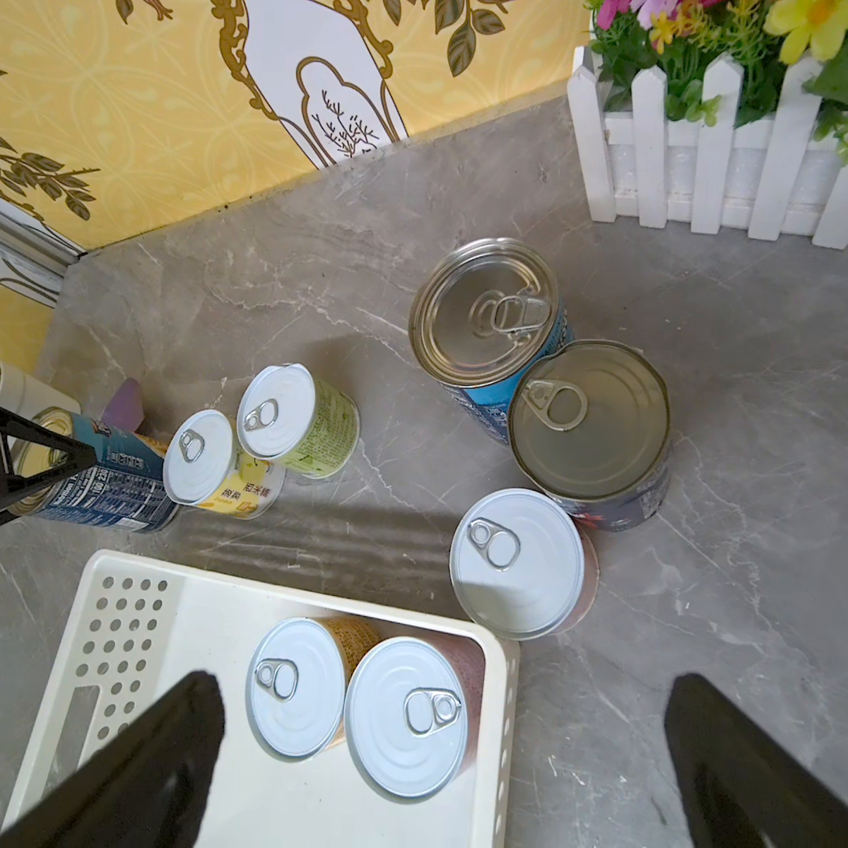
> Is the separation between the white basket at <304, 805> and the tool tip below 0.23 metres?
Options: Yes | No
No
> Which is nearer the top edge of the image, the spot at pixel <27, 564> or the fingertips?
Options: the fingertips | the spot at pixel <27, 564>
the spot at pixel <27, 564>
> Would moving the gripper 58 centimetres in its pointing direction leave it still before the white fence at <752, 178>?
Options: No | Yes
No
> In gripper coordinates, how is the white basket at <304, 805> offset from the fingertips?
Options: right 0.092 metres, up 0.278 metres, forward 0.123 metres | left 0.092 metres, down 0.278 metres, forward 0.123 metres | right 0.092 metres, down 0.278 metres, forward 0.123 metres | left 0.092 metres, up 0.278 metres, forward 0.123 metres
left 0.092 metres, down 0.278 metres, forward 0.123 metres
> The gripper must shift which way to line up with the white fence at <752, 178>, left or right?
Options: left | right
right
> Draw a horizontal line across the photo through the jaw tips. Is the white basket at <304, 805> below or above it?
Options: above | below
below
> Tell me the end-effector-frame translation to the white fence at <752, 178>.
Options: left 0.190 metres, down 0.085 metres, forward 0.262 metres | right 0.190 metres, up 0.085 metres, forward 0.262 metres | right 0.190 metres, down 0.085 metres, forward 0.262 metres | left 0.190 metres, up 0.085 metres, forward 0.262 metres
right 0.190 metres, up 0.085 metres, forward 0.262 metres
